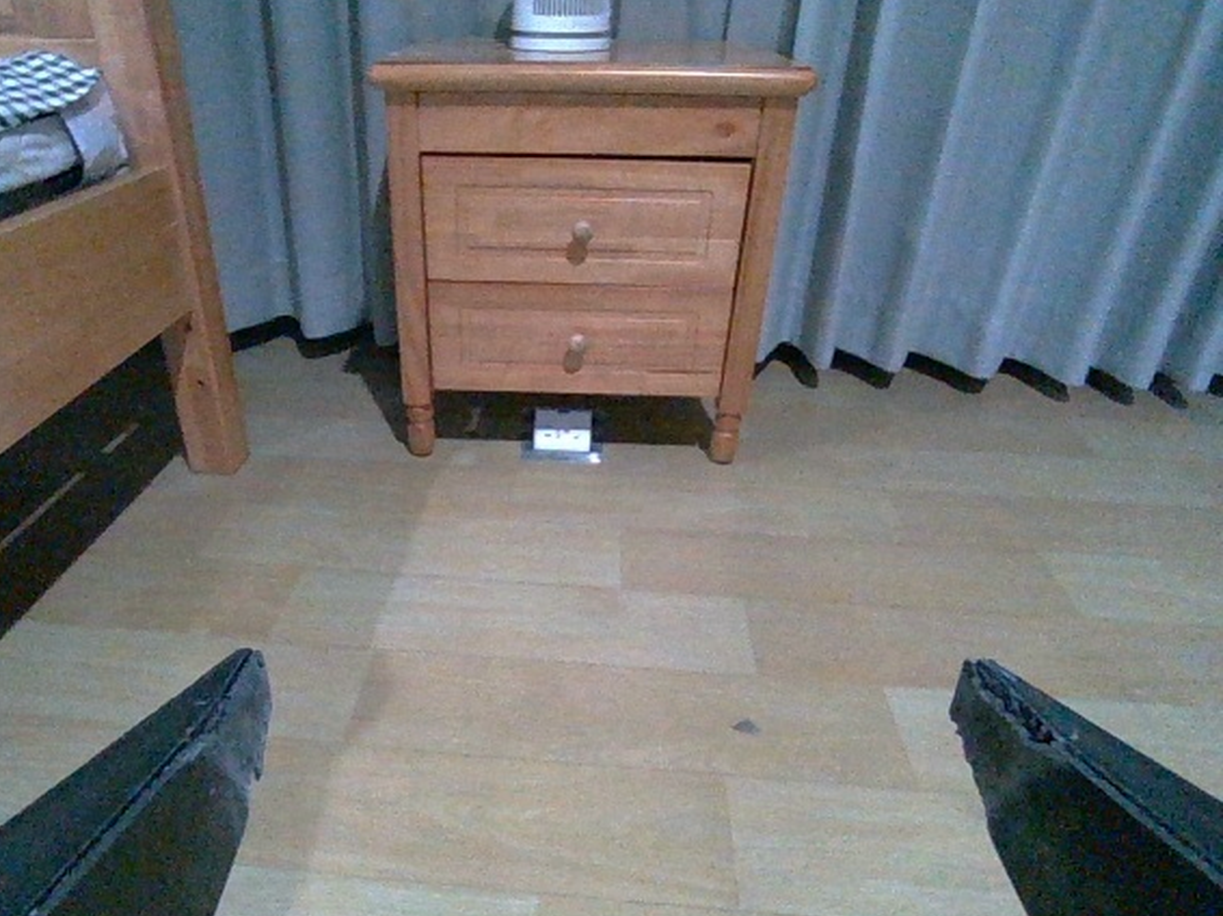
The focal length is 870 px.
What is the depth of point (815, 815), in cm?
70.3
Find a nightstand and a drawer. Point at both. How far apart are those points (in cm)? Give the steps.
Nightstand: pixel (586, 204), depth ≈ 100.1 cm
Drawer: pixel (511, 219), depth ≈ 101.4 cm
Gap across the image ≈ 8.9 cm
Depth gap = 101.4 − 100.1 = 1.3 cm
Total distance = √(gap across the image² + depth gap²) = √(8.9² + 1.3²) = 9.0 cm
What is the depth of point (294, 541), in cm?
102.7
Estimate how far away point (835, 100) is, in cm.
116.9
